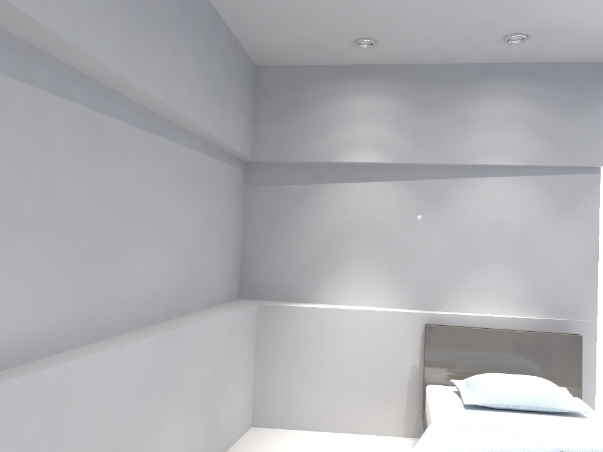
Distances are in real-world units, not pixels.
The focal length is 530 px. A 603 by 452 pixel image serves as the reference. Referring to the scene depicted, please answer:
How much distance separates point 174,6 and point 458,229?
251 cm

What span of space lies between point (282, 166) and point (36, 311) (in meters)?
2.60

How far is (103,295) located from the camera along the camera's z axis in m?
2.33

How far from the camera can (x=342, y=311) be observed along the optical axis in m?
3.90

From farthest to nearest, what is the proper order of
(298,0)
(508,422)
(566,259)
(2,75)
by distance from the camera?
(566,259) > (298,0) > (508,422) > (2,75)

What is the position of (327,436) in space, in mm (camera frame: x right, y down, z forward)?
(184, 1498, 3801)

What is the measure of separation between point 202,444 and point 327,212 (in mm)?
1912

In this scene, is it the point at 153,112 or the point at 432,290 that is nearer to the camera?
the point at 153,112

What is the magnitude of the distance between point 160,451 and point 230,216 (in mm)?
1820

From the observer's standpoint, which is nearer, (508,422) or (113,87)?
(113,87)

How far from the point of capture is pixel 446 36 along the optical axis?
137 inches

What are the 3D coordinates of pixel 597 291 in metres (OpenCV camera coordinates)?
(2.10, 0.47, 3.78)

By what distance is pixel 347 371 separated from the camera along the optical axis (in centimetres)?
388

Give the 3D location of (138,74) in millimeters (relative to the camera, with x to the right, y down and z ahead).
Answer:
(-694, -644, 2274)

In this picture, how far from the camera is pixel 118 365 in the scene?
2213mm

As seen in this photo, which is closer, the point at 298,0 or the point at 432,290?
the point at 298,0

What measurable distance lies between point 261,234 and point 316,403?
135 centimetres

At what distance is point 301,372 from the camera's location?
391cm

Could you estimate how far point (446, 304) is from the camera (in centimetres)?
397

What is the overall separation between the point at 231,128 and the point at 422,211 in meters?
1.55

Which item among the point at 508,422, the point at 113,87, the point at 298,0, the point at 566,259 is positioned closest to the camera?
the point at 113,87

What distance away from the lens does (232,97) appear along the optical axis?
11.9 ft

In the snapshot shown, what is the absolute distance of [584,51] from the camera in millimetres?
3623
